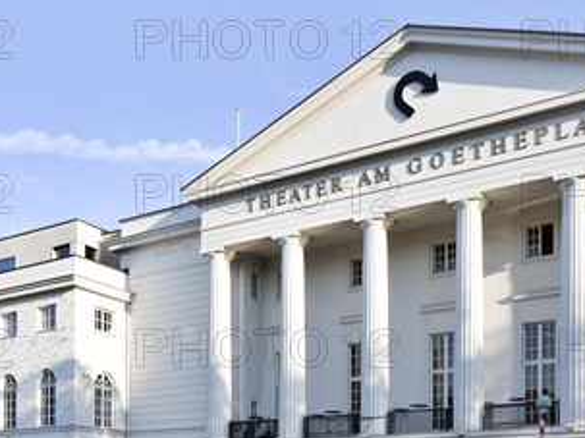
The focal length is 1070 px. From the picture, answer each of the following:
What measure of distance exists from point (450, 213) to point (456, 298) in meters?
3.20

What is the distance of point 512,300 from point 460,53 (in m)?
8.25

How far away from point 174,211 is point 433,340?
516 inches

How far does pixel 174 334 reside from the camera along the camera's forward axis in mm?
43647

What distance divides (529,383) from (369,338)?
543cm

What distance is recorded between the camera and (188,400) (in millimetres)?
42811

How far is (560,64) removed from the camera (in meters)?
32.5

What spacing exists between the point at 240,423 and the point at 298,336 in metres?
4.16

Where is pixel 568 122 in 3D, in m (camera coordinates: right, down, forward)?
(8.27, -2.89, 31.89)

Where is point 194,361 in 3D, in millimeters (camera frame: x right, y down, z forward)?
(-3946, 5734, 42908)

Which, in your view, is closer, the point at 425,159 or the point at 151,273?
the point at 425,159

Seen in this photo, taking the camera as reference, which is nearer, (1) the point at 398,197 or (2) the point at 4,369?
(1) the point at 398,197

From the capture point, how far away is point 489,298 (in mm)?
35326

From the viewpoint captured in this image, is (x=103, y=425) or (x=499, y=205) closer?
(x=499, y=205)

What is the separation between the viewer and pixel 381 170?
36.2 metres

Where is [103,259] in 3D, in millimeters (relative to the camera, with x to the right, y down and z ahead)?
(-8555, 1841, 48652)

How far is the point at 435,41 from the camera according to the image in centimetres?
3532

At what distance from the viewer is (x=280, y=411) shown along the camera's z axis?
37.8 m

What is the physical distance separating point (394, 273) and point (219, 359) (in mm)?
7350

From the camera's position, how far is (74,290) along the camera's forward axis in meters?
43.1

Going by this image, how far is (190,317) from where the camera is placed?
4324 centimetres
